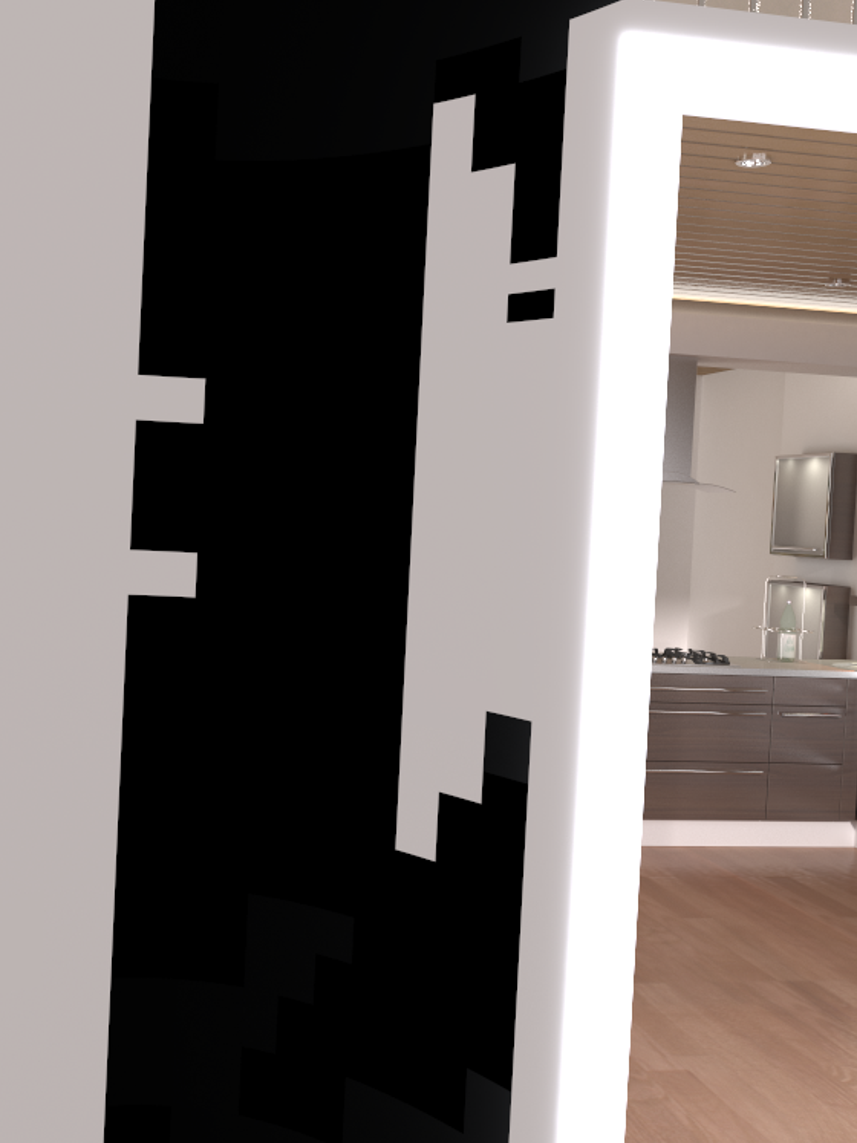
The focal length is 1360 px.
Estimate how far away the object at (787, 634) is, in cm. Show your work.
Edges: (787, 601), (787, 660)
True span ~ 31.3 cm
Span in the image = 660 - 601 = 59 px
Depth = focal length * true span / span in the image = 1360 * 31.3 / 59 = 721.5 cm
